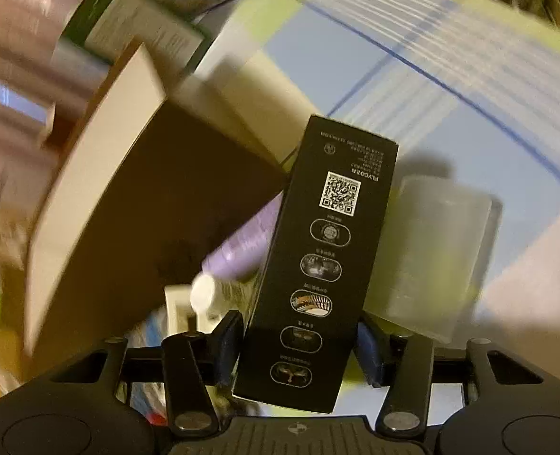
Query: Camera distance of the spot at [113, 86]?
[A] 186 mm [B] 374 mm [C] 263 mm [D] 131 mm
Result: B
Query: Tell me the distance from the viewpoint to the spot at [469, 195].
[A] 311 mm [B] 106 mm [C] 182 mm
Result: C
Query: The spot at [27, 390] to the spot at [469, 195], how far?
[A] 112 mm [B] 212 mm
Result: B
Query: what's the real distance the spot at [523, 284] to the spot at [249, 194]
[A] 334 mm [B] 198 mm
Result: B
